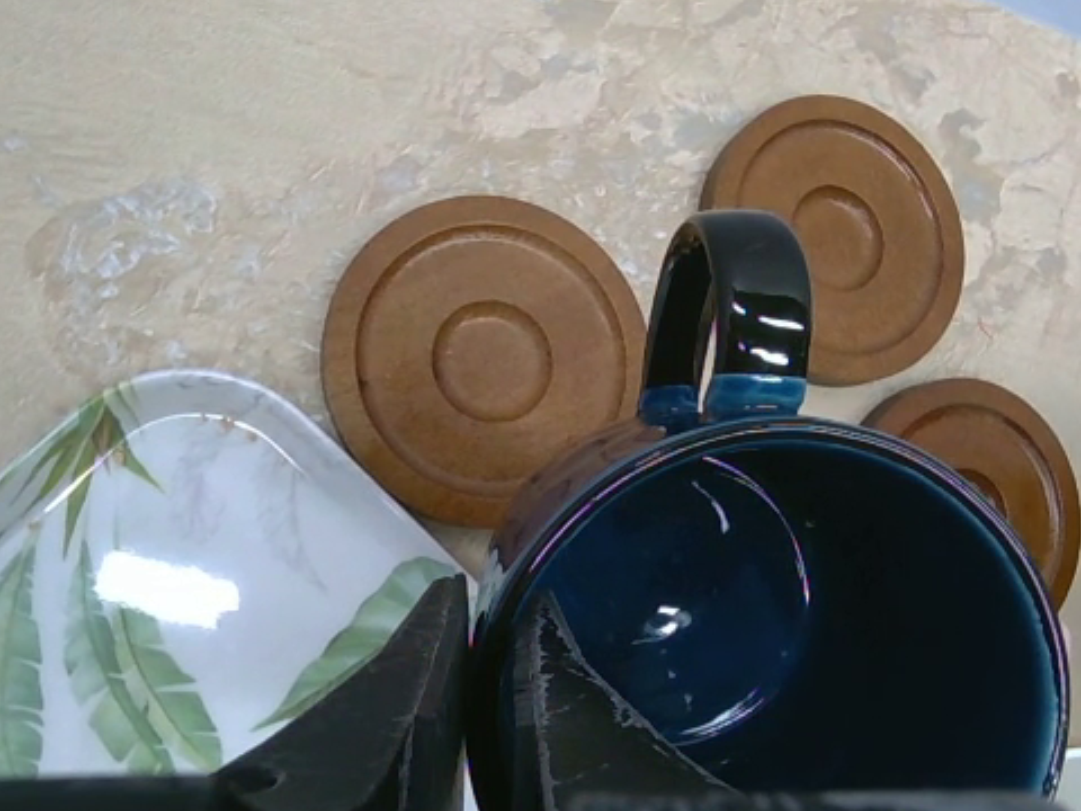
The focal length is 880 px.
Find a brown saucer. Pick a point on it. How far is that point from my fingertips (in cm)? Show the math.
Where the fingertips would meet: at (492, 601), depth ≈ 14.8 cm
Brown saucer: at (825, 161), depth ≈ 32.9 cm
Forward = object depth - fingertip depth = 32.9 - 14.8 = 18.1 cm
Right of the fingertips ≈ 11.5 cm
Down from the fingertips ≈ -13.5 cm
Total distance = √(forward² + right² + down²) = √(18.1² + 11.5² + (-13.5)²) = 25.3 cm
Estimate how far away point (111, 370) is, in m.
0.264
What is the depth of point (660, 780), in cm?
7.2
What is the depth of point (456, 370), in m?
0.287
